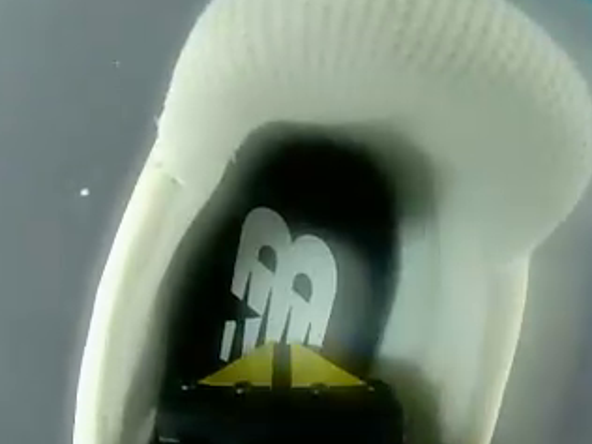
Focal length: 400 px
**Tell me the distance between the camera and pixel (559, 6). Measure in centimeters. Number only.**
15.6

**the depth at pixel (536, 437) in centimeters? Number only.**
15.1

**How far does the camera sit from pixel (75, 321) in centimeters? Number only.**
13.2

**So how far away from us is pixel (83, 117) in this picture in centimeters? Number only.**
13.3

**From this vantage point, how far off is pixel (59, 163) in centimeters? Number only.**
13.2

**is the camera less than 8 centimeters away from pixel (148, 124)
(yes/no)**
no

